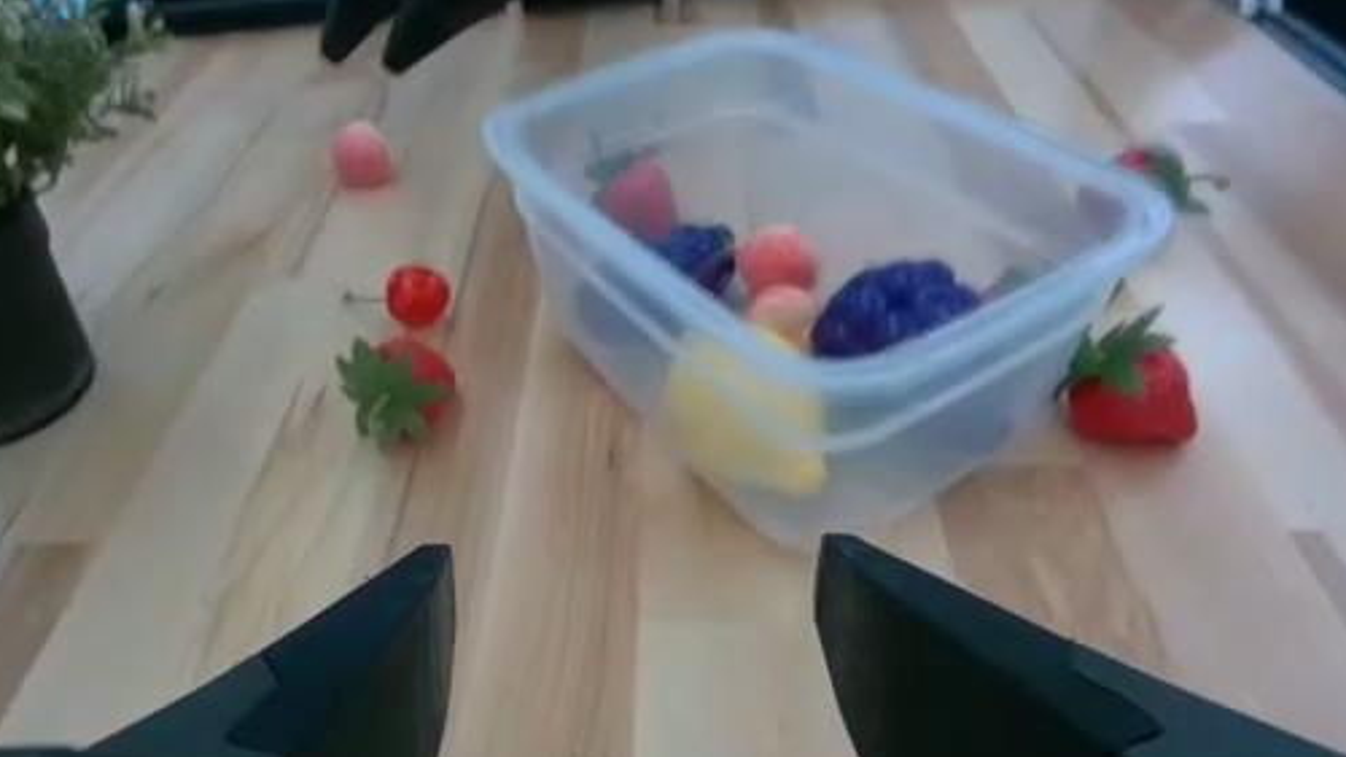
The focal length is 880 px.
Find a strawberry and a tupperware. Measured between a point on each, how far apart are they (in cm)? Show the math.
Strawberry: at (1129, 391), depth ≈ 25.1 cm
Tupperware: at (800, 138), depth ≈ 31.2 cm
Offset in the image plane ≈ 12.1 cm
Depth offset = 31.2 - 25.1 = 6.1 cm
Straight-line distance = sqrt(offset in the image plane^2 + depth offset^2) = sqrt(12.1^2 + 6.1^2) = 13.6 cm
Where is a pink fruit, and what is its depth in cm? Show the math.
Pixel: (776, 257)
Edges: (739, 263), (814, 255)
Apparent span = sqrt((814 - 739)^2 + (263 - 255)^2) = 75 px
True span ≈ 2.7 cm
Depth = focal length * true span / apparent span = 880 * 2.7 / 75 = 31.7 cm
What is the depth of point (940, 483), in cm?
25.0
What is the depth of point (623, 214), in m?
0.326
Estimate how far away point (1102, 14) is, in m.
0.495
